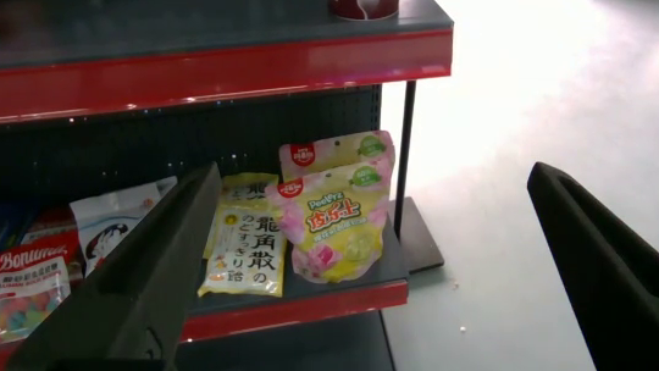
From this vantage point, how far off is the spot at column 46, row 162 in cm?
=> around 76.3 cm
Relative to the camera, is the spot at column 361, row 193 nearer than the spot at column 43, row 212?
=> yes
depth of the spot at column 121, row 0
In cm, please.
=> around 42.2 cm
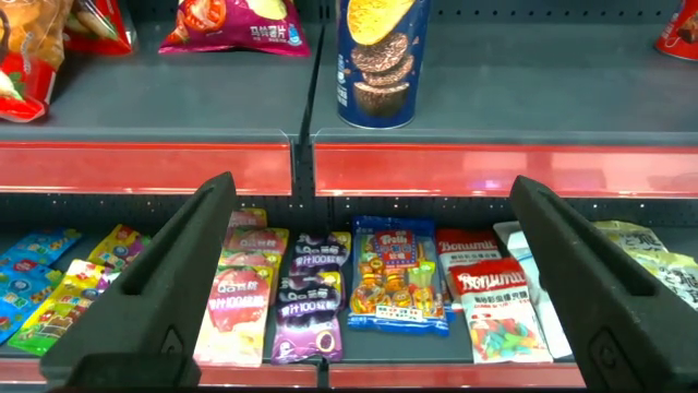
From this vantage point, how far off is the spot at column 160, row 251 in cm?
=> around 9.1 cm
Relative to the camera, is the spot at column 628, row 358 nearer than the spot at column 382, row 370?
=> yes
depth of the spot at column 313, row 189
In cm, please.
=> around 27.5 cm
